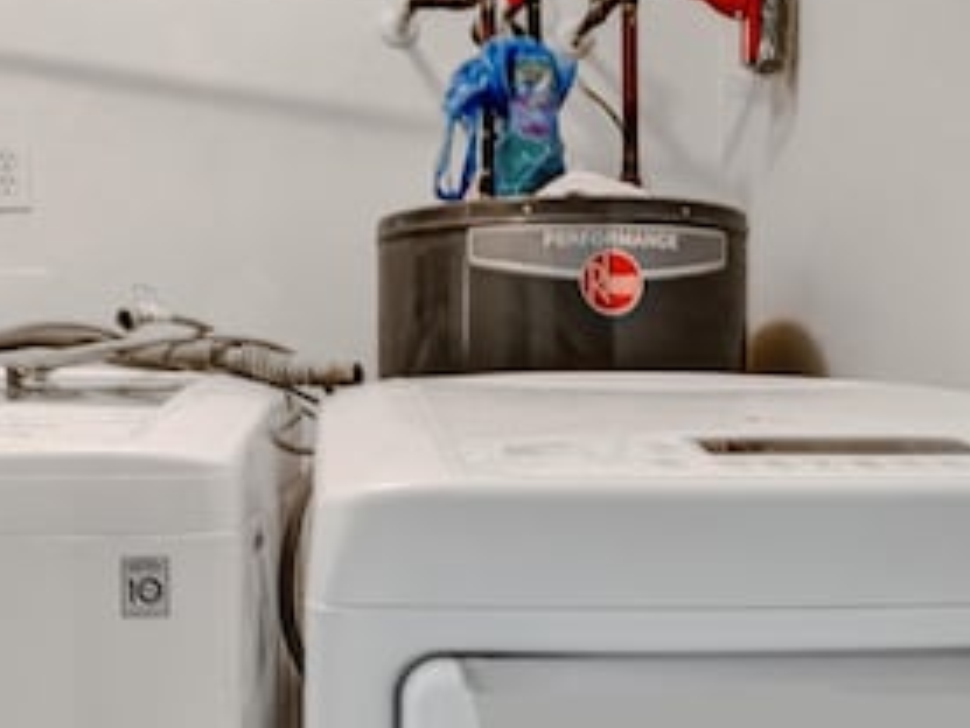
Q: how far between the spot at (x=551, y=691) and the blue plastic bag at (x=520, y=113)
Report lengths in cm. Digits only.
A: 118.0
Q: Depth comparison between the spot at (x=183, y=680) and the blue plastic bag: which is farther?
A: blue plastic bag
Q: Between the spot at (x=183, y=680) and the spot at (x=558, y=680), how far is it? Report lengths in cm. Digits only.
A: 33.5
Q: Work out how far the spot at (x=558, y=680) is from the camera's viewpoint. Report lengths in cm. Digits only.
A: 96.3
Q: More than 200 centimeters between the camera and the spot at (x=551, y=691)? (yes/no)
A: No.
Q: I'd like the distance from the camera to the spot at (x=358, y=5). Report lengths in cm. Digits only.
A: 231.7
